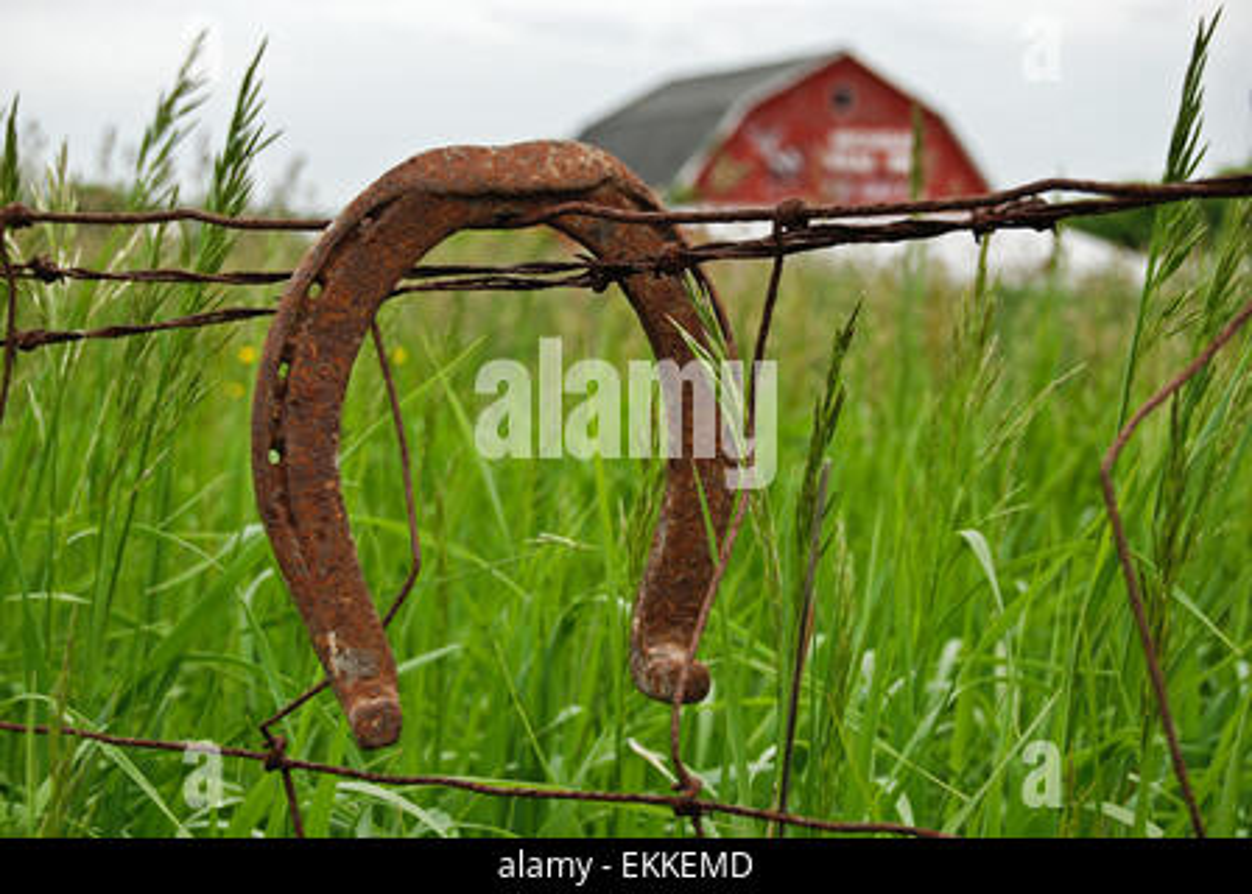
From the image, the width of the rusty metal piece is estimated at 4.8 inches.
